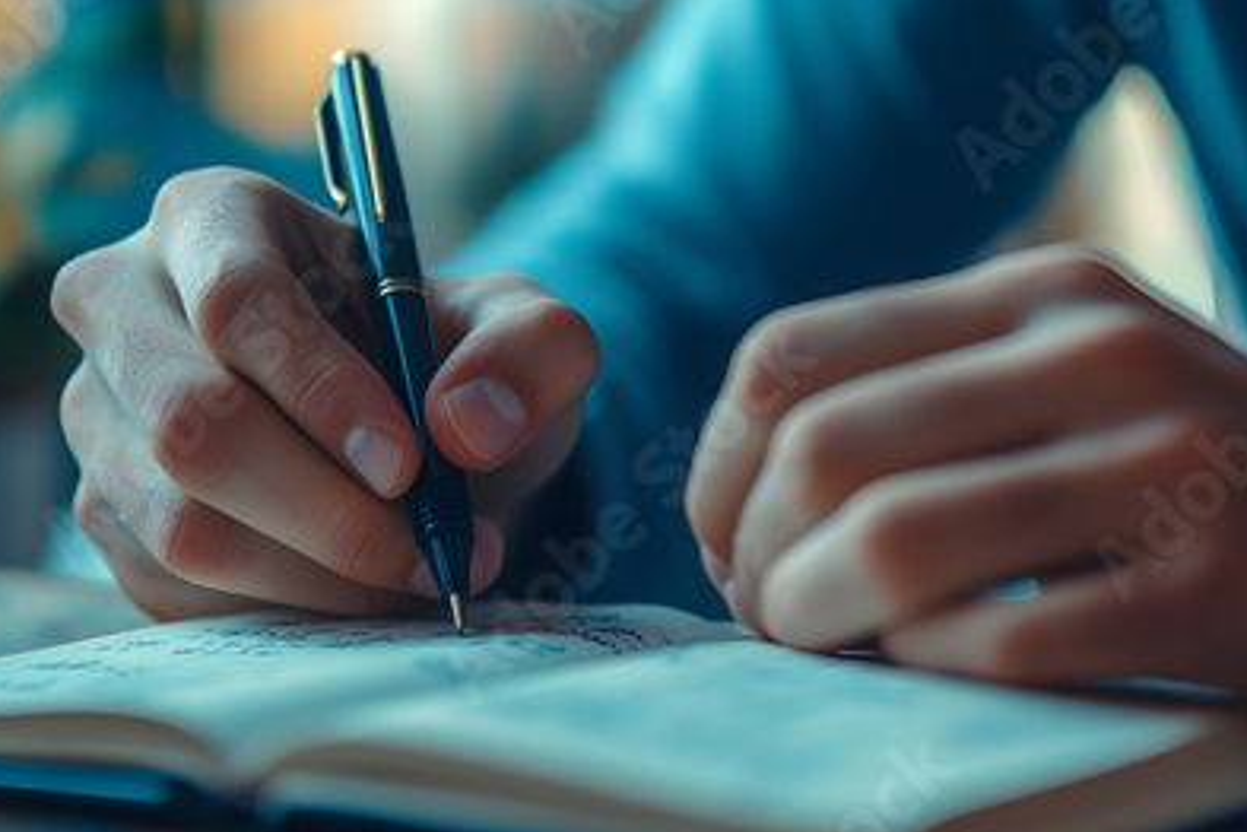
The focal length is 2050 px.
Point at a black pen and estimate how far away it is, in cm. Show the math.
Position in the image: (398, 300)
Opposite edges: (341, 52), (461, 630)
Size in the image = sqrt((461 - 341)^2 + (630 - 52)^2) = 590 px
True size: about 13.0 cm
Distance from the camera = focal length * true size / size in the image = 2050 * 13.0 / 590 = 45.2 cm
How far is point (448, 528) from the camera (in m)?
0.420
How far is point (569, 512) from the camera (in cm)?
53.4
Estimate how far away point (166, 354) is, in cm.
45.2
